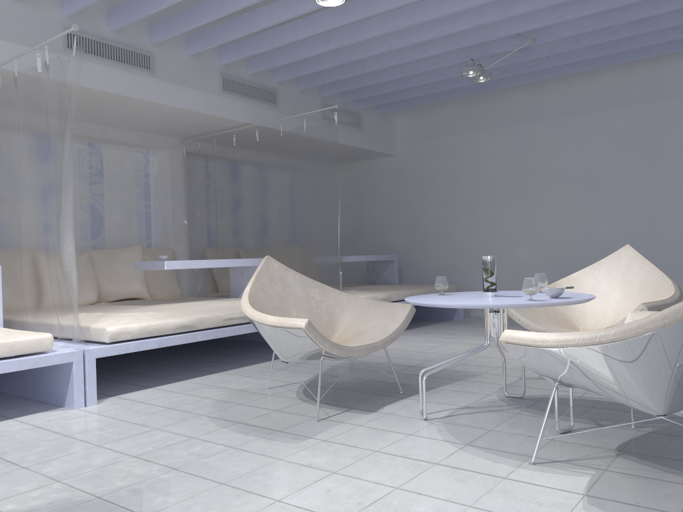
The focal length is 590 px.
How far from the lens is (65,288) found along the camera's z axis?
3.18 m

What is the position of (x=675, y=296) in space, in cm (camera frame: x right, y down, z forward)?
(169, 20, 299)

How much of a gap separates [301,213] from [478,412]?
276 cm

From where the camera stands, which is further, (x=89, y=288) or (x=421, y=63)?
(x=421, y=63)

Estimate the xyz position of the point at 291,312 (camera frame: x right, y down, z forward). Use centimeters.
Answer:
(-27, 31, 322)

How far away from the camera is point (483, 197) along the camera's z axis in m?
6.79

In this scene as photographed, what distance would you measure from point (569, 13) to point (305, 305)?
3.01 meters

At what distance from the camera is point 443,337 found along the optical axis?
5.25 meters

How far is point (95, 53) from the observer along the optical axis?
13.9ft

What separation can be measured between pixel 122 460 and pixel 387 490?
3.38 ft

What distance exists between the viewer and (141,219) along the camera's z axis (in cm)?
590

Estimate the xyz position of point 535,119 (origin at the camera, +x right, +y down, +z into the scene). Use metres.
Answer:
(2.11, -1.49, 6.41)

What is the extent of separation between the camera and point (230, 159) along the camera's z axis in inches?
221

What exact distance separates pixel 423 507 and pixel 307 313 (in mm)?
1671

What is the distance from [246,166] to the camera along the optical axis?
548cm

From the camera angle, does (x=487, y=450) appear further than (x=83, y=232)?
No

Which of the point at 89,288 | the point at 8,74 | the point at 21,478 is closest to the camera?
the point at 21,478

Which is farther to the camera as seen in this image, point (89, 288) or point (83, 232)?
point (83, 232)

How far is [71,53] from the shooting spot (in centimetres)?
411

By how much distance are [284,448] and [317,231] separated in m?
2.83

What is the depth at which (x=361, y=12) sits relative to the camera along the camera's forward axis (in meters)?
4.25

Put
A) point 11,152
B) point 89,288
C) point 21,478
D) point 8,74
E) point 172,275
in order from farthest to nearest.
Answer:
point 172,275 > point 89,288 > point 8,74 > point 11,152 > point 21,478

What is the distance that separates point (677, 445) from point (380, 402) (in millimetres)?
1307
